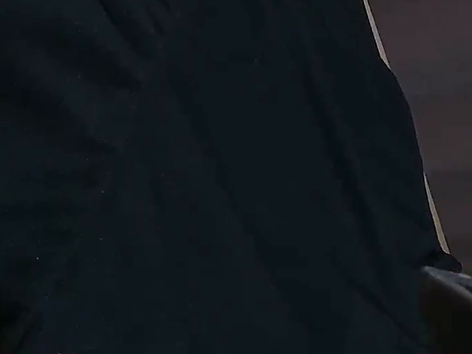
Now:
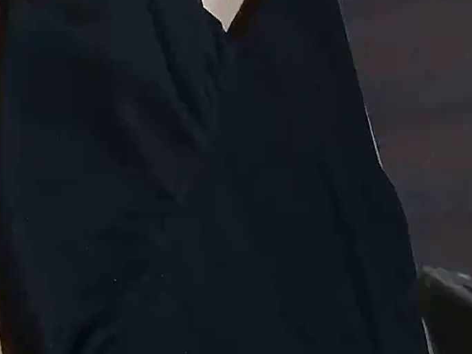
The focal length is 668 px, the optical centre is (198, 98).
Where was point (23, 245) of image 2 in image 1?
out of view
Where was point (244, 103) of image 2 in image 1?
[203, 17]
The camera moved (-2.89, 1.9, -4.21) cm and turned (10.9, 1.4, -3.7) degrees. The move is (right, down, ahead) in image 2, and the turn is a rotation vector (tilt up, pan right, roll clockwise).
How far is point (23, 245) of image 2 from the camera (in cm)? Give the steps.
In image 1: out of view, so can't triangulate
Depth by eye ≈ 18.8 cm
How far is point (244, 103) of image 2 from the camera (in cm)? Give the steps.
In image 1: (203, 17)
Lens distortion: small
With the camera's turn undone = (203, 17) rotated by (-10.9, -1.4, 3.7) degrees = (188, 144)
Shift in x = 188 − 244 = -56 px
Pixels from centre = 188 − 198 = -10 px
Depth = (focal length × move right − pixels from centre × move ahead) ÷ shift = (668 × (-2.89) − (-10) × (-4.21)) ÷ (-56) = (-1930.52 − 42.1) ÷ (-56) = -1972.62 ÷ (-56) = 35.2 cm
